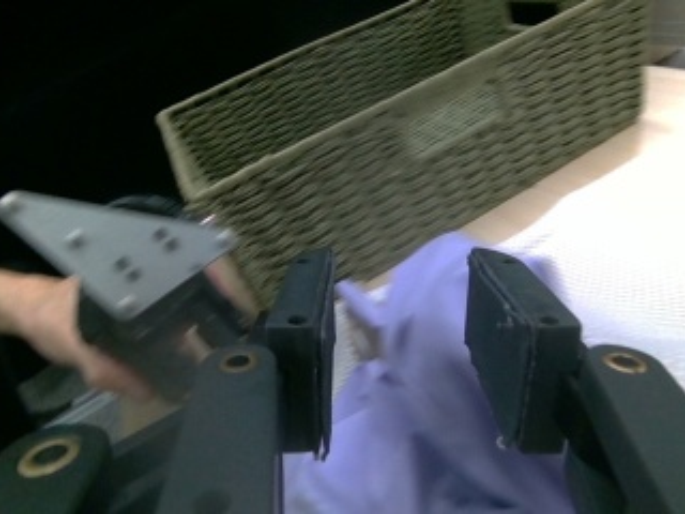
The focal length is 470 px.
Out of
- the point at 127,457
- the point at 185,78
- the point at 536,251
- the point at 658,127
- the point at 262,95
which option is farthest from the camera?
the point at 185,78

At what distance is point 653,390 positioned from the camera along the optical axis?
6.1 centimetres

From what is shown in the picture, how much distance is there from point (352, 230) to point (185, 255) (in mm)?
142

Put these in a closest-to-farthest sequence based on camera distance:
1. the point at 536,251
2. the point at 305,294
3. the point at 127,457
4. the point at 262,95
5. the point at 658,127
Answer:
the point at 127,457 → the point at 305,294 → the point at 536,251 → the point at 658,127 → the point at 262,95

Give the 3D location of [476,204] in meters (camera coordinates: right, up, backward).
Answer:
(0.108, 0.042, -0.370)

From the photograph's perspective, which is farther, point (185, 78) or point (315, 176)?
point (185, 78)

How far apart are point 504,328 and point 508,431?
0.018m

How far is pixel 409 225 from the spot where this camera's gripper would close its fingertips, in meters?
0.249

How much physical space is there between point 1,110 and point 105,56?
243 millimetres

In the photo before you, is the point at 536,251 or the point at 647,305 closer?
the point at 647,305

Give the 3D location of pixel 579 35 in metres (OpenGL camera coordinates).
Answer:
(0.180, 0.168, -0.343)

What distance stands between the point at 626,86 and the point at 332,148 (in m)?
0.268

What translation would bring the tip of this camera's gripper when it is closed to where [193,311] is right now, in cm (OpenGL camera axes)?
(-9.6, -2.4, -15.1)

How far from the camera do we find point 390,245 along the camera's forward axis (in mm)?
357

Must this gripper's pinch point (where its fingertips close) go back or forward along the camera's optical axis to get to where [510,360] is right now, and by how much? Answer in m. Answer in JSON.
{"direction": "back", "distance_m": 0.033}

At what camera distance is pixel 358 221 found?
0.339m

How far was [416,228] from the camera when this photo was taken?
358mm

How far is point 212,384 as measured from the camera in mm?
65

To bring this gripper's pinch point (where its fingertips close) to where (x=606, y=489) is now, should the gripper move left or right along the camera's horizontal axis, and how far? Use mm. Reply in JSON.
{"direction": "right", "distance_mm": 22}

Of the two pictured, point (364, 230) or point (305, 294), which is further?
point (364, 230)

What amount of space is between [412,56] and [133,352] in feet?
1.556

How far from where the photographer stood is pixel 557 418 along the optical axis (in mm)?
74

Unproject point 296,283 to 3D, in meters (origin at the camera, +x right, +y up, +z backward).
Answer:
(-0.009, -0.005, -0.091)

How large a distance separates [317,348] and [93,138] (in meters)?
1.196

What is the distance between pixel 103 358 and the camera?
24.8cm

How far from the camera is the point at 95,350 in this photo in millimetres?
247

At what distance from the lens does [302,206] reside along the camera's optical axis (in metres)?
0.318
